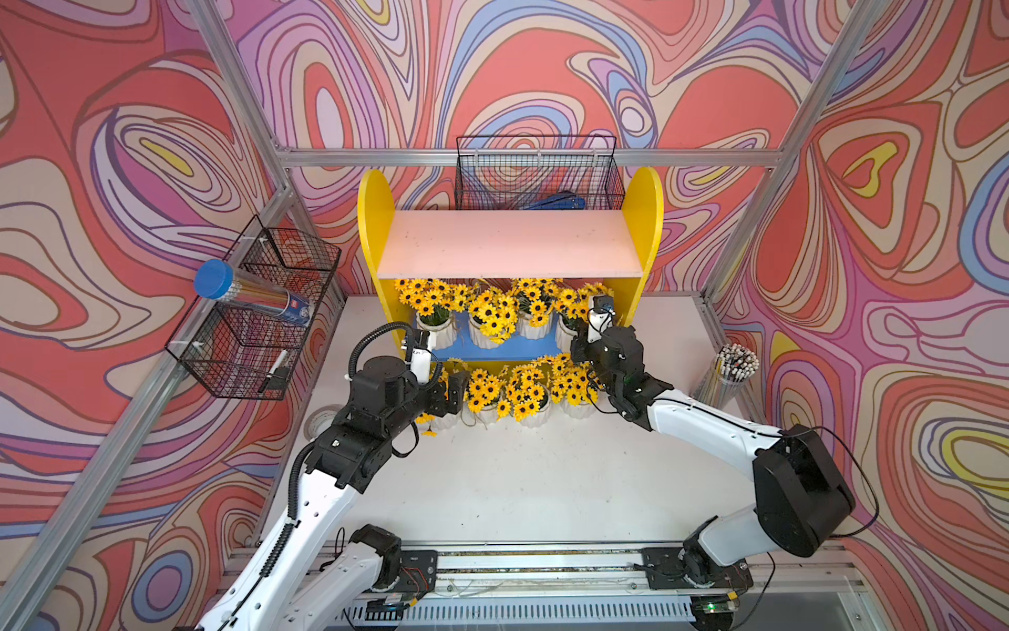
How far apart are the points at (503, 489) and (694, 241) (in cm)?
87.3
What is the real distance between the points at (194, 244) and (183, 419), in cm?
30.9
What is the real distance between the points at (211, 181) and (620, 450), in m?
1.013
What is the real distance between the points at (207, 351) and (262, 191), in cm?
41.4
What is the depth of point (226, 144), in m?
0.768
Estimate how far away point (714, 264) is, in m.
1.190
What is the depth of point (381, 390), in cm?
50.4
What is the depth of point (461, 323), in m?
0.904
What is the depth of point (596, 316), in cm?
71.9
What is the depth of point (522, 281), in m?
0.853
